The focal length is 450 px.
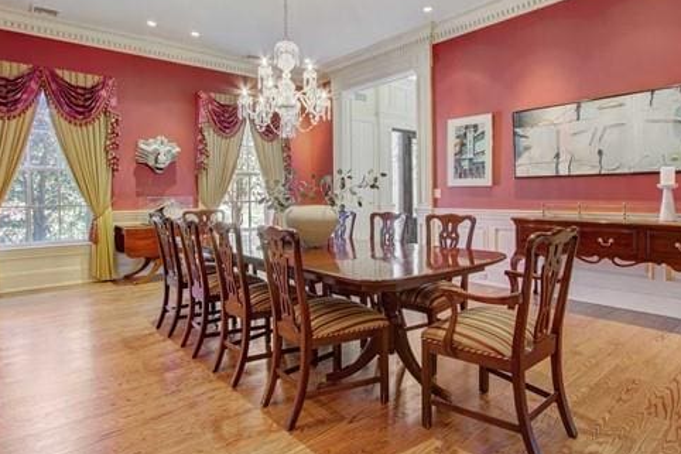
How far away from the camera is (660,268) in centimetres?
372

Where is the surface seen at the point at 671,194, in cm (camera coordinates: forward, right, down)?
(340, 266, -26)

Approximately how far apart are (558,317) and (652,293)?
2.45m

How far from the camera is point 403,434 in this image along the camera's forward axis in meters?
2.13

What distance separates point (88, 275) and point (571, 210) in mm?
5636

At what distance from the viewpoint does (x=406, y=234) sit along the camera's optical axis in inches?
148

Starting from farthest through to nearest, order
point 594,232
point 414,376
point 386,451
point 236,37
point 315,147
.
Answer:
point 315,147, point 236,37, point 594,232, point 414,376, point 386,451

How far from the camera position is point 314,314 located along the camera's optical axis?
94.7 inches

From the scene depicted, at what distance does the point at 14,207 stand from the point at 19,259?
60cm

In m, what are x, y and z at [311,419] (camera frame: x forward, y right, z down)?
(2.31, -0.14, 0.95)

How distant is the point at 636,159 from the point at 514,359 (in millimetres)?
2912

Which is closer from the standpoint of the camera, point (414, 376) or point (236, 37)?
point (414, 376)

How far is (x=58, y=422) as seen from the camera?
7.92 ft

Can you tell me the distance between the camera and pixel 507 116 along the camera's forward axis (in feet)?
15.5

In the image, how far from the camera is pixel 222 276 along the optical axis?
9.79 ft

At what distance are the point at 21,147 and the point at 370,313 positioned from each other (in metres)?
4.80

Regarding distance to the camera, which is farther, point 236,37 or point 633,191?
point 236,37

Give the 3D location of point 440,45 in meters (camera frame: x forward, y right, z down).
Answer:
(5.36, 1.24, -2.25)

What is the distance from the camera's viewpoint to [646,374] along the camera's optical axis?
2629mm

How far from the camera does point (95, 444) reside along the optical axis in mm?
2189

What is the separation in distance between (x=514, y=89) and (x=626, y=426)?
355 cm

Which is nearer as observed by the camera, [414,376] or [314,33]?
[414,376]

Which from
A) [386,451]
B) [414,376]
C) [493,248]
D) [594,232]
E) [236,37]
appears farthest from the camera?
[236,37]
